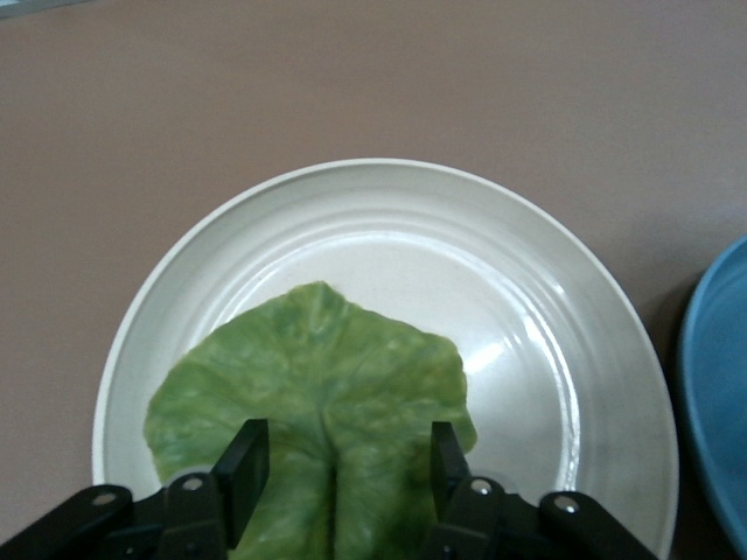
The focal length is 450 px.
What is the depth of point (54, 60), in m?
0.241
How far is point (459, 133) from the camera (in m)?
0.244
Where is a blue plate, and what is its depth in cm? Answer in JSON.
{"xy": [714, 329], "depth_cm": 19.6}
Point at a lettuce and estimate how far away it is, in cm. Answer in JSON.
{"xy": [348, 384], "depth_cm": 15.7}
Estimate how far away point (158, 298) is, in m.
0.163
